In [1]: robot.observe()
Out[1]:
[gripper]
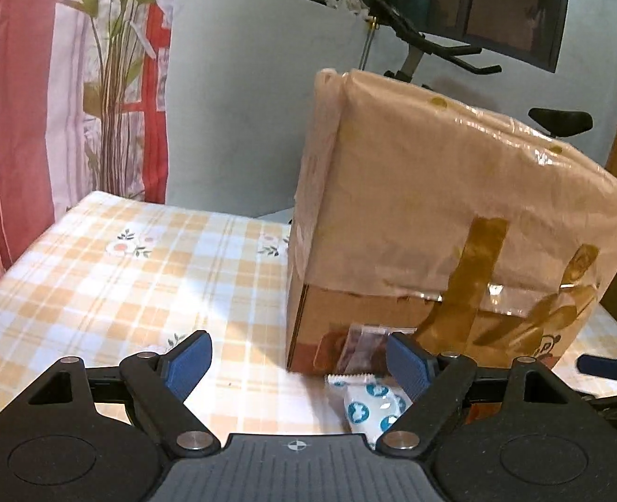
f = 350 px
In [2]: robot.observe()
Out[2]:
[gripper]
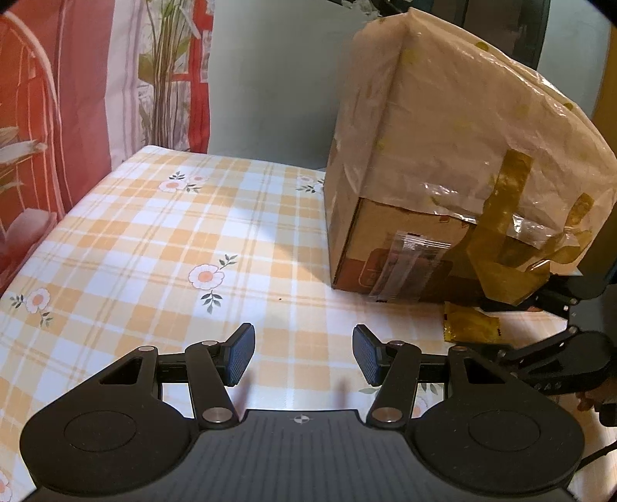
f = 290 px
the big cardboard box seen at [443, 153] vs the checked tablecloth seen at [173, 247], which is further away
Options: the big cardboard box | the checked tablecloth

the checked tablecloth

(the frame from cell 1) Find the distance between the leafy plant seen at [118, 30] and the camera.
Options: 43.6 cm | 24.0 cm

43.6 cm

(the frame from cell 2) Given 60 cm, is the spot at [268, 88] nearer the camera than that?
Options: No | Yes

No

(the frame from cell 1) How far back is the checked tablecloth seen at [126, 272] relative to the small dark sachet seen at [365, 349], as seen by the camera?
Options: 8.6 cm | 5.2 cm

8.6 cm

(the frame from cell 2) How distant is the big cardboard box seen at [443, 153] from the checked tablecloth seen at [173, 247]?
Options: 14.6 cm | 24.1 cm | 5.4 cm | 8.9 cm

24.1 cm

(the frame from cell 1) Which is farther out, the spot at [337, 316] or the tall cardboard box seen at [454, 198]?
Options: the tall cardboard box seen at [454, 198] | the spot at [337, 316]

the spot at [337, 316]

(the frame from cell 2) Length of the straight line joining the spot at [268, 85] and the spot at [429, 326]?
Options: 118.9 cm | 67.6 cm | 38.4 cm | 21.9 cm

118.9 cm

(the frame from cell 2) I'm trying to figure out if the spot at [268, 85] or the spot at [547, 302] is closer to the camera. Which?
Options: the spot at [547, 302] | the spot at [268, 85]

the spot at [547, 302]

